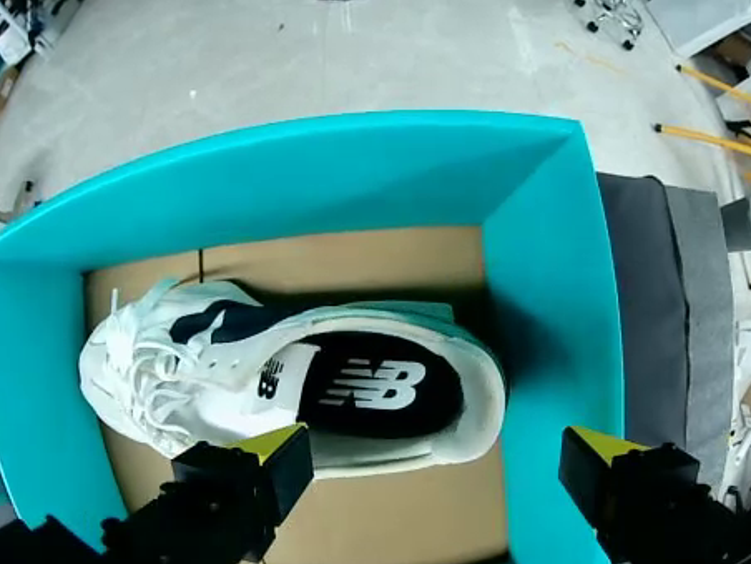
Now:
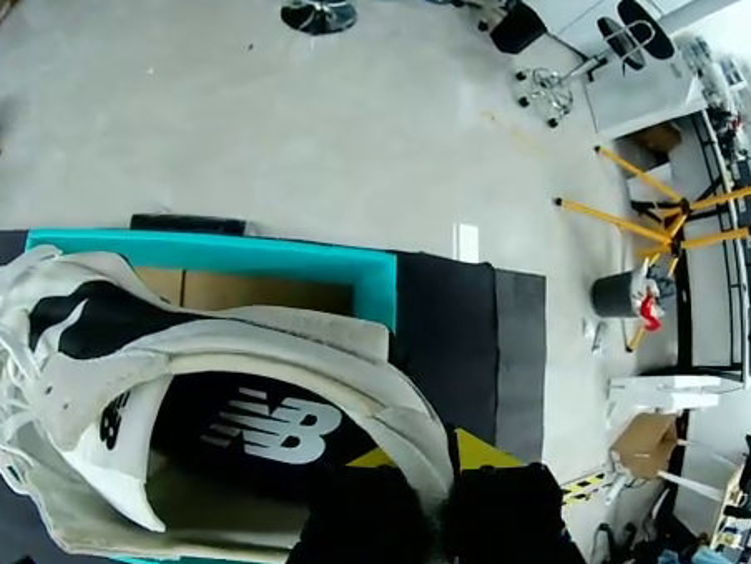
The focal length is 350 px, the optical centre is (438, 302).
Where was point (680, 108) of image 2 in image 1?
[748, 14]
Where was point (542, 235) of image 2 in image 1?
[650, 165]
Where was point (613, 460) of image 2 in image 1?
[744, 414]
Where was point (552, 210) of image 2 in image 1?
[654, 138]
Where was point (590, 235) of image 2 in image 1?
[696, 162]
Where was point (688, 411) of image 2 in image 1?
out of view
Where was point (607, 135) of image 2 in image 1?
[684, 53]
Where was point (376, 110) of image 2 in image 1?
[438, 58]
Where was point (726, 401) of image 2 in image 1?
out of view
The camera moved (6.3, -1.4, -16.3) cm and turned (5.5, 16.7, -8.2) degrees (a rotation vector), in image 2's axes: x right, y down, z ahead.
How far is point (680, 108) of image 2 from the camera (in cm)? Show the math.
Same point in image 1: (748, 14)
Lens distortion: too large to triangulate
Depth ≈ 145.5 cm
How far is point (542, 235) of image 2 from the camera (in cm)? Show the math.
Same point in image 1: (650, 165)
Lens distortion: too large to triangulate
Depth ≈ 160.6 cm
